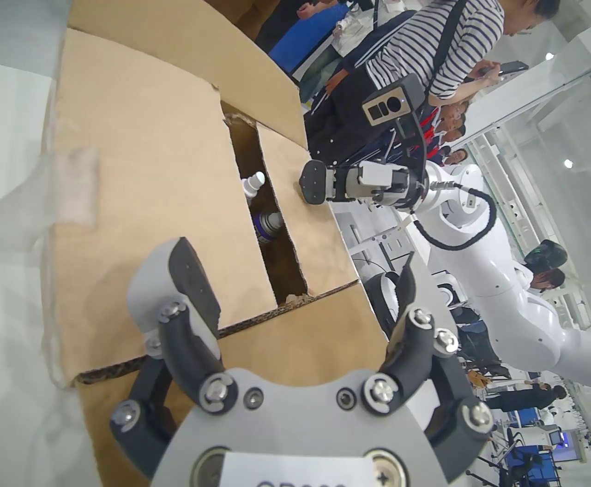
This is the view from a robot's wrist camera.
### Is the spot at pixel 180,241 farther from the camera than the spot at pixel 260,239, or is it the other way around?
spot at pixel 260,239

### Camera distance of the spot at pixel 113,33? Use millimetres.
149

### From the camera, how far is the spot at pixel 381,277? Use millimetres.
1867

